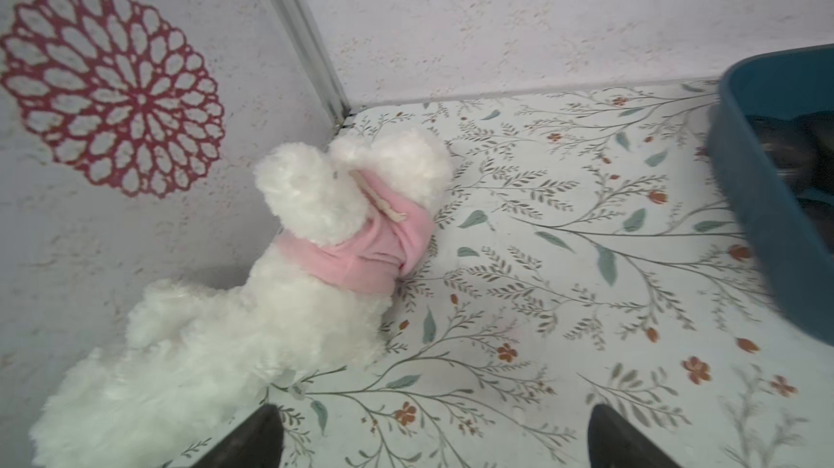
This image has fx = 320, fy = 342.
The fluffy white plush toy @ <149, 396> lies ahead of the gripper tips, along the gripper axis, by 61 mm.
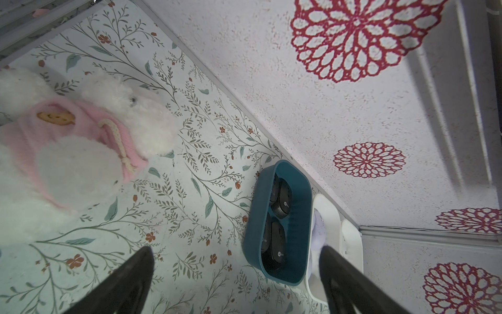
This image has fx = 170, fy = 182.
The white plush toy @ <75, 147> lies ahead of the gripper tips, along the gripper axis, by 47 mm.
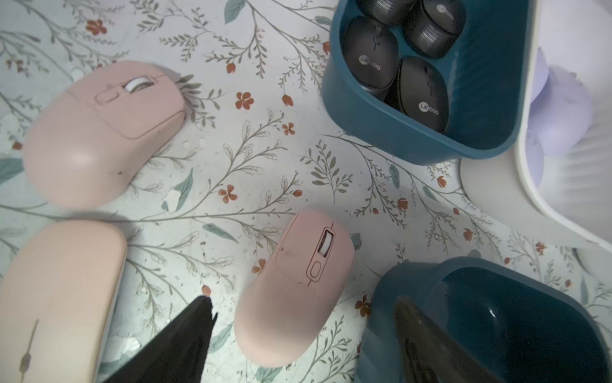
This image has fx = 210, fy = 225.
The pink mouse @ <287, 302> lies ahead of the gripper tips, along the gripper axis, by 31 mm.
